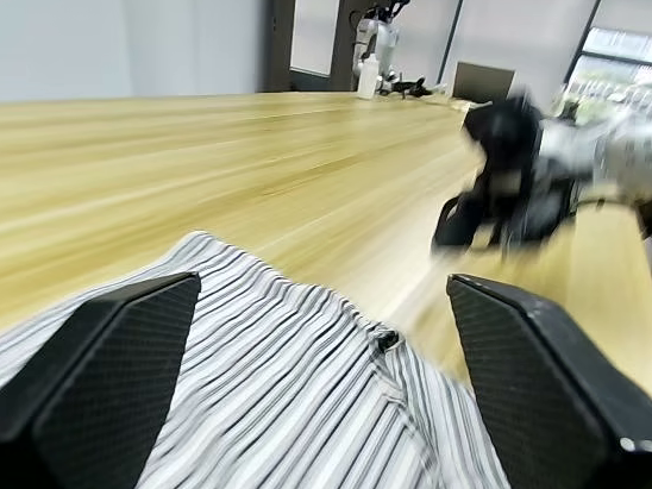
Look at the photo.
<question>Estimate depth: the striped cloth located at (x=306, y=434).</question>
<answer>Somewhere near 22.0 cm.</answer>
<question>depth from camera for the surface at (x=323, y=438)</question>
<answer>I'd say 21.9 cm.</answer>
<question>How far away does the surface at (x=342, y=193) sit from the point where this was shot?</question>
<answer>The depth is 56.5 cm.</answer>
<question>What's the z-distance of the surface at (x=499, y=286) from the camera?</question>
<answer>The surface at (x=499, y=286) sits about 8.1 cm away.</answer>
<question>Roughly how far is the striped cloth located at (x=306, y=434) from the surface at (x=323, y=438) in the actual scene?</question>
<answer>Best guess: 1.1 cm.</answer>
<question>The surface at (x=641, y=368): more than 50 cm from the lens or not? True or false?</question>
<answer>false</answer>
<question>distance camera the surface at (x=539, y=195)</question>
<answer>Maybe 24.9 cm.</answer>
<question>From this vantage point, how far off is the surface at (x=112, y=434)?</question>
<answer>Its depth is about 6.1 cm.</answer>
